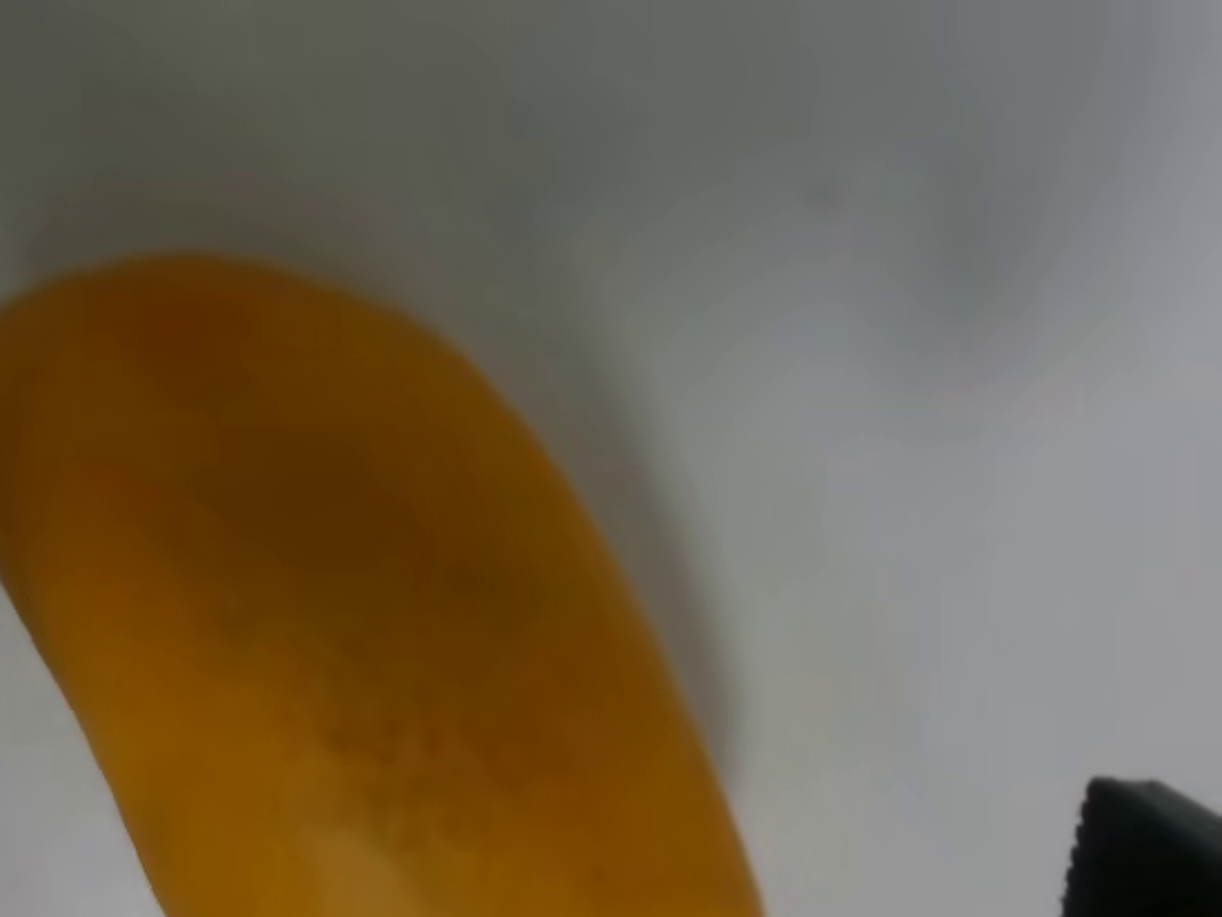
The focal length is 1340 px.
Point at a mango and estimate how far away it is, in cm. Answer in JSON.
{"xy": [334, 691], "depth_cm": 12.7}
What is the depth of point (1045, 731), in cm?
19.6
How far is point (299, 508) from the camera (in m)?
0.128
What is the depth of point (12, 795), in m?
0.177
